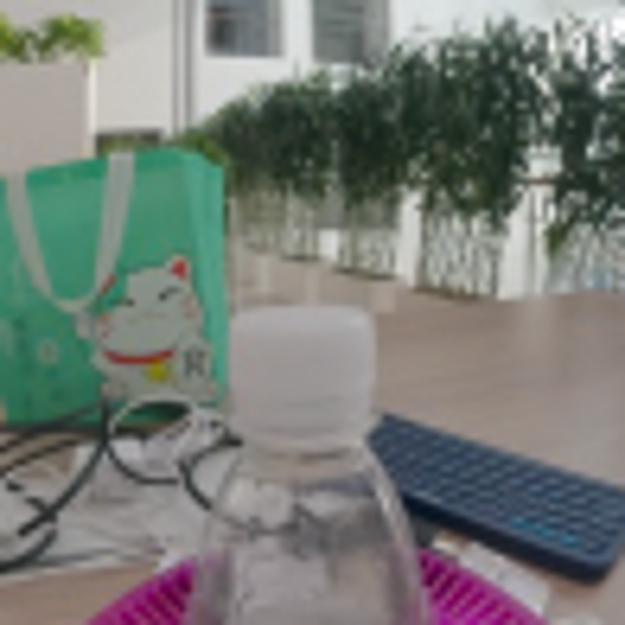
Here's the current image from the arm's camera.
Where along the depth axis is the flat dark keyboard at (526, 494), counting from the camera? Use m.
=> 0.329 m.
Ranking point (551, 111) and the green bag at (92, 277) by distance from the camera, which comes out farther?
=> Point (551, 111).
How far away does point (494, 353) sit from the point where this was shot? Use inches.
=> 28.5 in.
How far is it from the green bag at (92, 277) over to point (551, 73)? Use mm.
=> 2422 mm.
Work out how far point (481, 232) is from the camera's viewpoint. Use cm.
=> 274.5 cm.
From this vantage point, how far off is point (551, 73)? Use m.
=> 2.225 m.
